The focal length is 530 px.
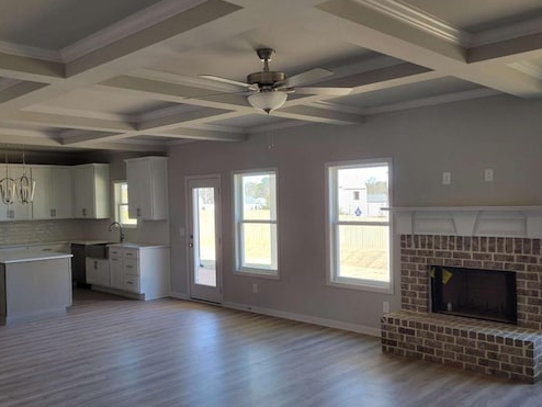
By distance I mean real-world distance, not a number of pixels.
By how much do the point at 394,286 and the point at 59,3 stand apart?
4372mm

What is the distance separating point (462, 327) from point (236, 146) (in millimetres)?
4051

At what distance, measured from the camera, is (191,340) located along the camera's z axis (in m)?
5.94

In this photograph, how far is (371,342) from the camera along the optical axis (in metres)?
5.68

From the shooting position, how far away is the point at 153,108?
18.9 feet

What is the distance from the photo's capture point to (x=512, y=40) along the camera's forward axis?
3378 millimetres

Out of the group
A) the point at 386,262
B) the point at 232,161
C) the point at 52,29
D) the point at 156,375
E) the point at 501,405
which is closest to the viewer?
the point at 52,29

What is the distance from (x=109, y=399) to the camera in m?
4.20

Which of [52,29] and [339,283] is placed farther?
[339,283]

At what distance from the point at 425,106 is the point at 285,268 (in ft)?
8.94

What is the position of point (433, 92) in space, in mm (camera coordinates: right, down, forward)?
(1590, -1079, 5237)

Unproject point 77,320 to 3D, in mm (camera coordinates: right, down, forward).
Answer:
(-2590, 1571, 7046)

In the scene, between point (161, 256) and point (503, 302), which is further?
point (161, 256)

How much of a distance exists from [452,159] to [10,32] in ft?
13.3

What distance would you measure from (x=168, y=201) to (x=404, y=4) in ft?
20.9

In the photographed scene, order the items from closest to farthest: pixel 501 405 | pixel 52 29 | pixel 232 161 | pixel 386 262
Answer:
pixel 52 29
pixel 501 405
pixel 386 262
pixel 232 161

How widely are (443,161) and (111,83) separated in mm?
3325

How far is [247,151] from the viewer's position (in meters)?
7.46

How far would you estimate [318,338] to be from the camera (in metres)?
5.91

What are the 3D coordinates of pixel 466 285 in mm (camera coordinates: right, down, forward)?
(1973, 830, 5337)

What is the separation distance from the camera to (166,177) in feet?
28.6

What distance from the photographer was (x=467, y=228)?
5.14 metres

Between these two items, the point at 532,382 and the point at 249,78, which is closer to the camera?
the point at 249,78
